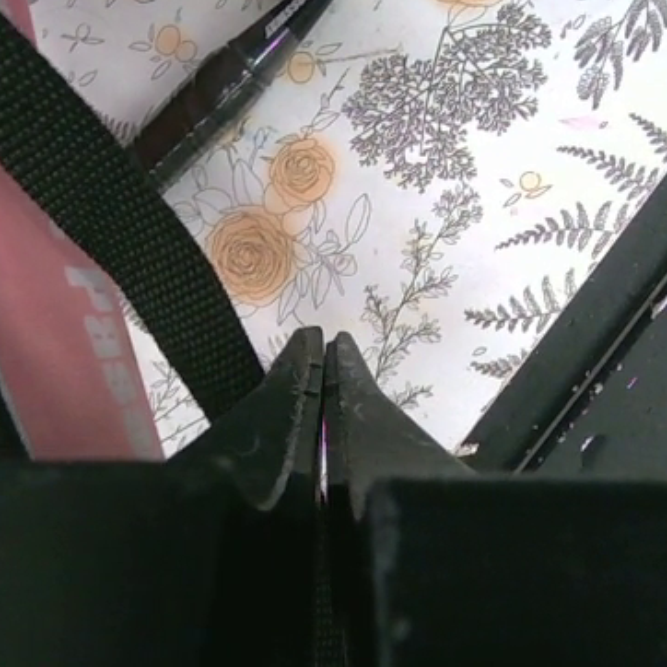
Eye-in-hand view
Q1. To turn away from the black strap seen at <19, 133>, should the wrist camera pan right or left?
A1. Right.

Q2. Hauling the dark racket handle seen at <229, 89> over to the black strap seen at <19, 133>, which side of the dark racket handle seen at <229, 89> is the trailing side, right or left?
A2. Right.

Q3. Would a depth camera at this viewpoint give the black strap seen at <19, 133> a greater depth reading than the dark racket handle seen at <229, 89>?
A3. No.

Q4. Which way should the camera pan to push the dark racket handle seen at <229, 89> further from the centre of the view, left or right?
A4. Right.

